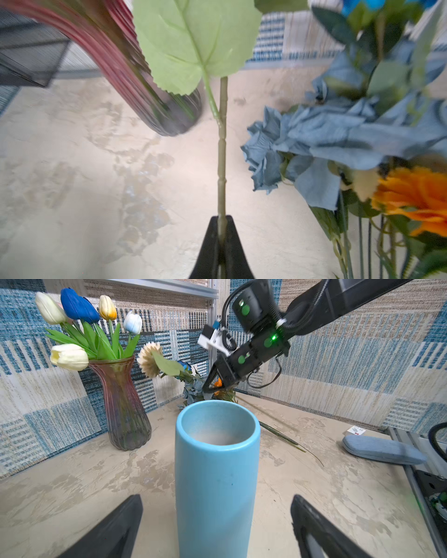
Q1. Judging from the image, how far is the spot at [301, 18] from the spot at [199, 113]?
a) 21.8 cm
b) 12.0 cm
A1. a) 21.8 cm

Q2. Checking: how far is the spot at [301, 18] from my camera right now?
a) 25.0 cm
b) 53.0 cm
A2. a) 25.0 cm

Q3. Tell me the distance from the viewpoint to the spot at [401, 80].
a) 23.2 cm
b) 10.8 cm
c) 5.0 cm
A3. b) 10.8 cm

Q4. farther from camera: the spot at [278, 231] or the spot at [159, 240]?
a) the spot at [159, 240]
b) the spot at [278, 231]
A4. a) the spot at [159, 240]

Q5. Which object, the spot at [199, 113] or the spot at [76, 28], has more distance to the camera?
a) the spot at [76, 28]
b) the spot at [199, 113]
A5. b) the spot at [199, 113]

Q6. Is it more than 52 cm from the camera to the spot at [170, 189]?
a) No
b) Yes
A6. a) No

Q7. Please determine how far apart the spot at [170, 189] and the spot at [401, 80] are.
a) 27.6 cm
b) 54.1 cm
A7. a) 27.6 cm

